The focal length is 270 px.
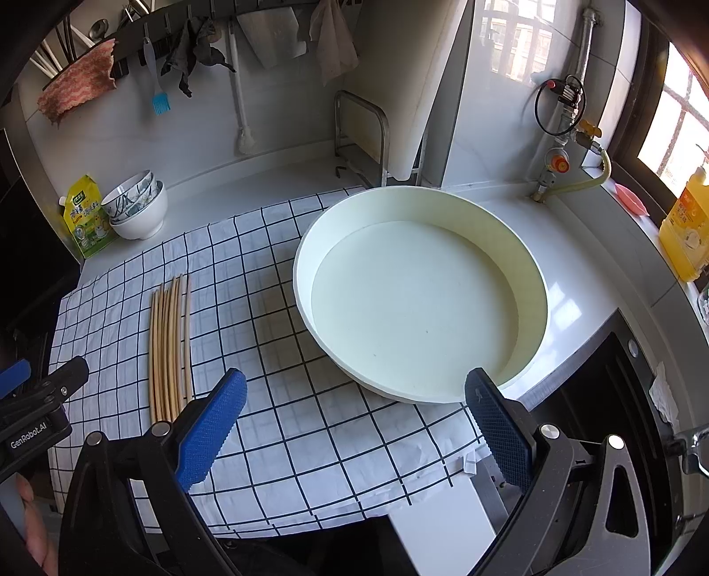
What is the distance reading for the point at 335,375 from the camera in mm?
292

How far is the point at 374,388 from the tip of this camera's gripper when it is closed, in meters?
0.088

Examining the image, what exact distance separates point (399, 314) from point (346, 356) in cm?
7.7

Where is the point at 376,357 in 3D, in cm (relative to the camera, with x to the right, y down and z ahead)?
(2.1, 5.7, 27.7)

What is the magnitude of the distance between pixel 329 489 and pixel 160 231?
531mm

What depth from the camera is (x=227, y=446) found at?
241 millimetres

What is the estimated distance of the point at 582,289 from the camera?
36.6cm

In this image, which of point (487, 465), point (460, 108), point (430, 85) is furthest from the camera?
point (460, 108)

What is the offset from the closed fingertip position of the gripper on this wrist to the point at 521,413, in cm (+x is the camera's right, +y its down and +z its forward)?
(5.3, 0.0, -5.7)

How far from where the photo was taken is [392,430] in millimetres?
256

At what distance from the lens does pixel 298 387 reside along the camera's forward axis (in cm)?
28.4

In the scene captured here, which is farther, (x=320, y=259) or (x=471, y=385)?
(x=320, y=259)

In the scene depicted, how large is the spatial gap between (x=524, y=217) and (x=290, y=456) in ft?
1.876

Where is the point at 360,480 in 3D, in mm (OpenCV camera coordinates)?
(4, 175, 226)

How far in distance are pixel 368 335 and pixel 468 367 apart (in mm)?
115

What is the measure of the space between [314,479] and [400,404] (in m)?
0.120

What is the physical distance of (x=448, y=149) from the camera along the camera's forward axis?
14.33 inches

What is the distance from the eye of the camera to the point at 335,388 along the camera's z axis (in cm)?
28.4

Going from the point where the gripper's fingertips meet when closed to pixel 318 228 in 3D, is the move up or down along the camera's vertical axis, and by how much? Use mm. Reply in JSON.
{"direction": "up", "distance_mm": 123}

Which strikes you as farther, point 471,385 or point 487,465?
point 487,465

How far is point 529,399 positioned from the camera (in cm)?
27.0

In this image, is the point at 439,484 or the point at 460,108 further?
the point at 460,108

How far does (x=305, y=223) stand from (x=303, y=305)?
0.211 m

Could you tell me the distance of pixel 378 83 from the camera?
0.324 meters

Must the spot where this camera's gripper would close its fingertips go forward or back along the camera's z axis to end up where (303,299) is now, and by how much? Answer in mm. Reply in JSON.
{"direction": "forward", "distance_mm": 136}

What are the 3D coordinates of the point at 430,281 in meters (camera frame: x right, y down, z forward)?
(0.094, -0.026, 0.332)

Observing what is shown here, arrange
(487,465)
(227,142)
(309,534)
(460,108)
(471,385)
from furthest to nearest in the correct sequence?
(227,142) > (460,108) > (487,465) > (309,534) > (471,385)
